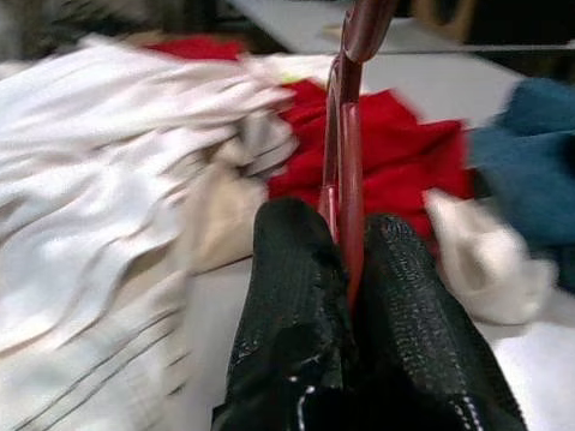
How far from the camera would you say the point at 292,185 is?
33.5cm

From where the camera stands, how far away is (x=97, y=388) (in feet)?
0.62

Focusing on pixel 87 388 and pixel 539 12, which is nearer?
pixel 87 388

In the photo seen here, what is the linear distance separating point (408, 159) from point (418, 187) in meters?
0.02

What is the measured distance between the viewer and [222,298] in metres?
0.27

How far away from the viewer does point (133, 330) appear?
0.20m

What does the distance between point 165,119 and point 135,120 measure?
0.063ft

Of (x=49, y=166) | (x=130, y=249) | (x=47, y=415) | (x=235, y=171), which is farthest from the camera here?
(x=235, y=171)

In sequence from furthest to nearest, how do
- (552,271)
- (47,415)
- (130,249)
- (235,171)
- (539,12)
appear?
(539,12) > (235,171) > (552,271) > (130,249) > (47,415)

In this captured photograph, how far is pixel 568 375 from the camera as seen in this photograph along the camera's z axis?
0.859 feet

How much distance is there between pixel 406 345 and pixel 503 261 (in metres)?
0.23

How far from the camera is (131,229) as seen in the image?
0.24 m

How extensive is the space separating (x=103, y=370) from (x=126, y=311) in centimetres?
2.7

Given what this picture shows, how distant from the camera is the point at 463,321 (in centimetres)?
6.5

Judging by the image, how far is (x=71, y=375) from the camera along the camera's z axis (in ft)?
0.64

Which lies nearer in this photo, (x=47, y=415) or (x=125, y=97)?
(x=47, y=415)

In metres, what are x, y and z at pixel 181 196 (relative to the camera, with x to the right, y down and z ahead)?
(-0.056, -0.010, 0.259)

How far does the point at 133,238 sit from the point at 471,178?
0.22 metres

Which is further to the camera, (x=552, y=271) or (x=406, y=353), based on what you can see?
(x=552, y=271)

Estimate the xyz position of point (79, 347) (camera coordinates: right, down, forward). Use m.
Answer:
(-0.084, 0.053, 0.203)

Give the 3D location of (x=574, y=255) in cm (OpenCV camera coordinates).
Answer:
(18.3, 2.5, 30.7)

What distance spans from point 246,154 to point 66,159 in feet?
0.43

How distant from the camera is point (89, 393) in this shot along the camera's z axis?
0.19 meters
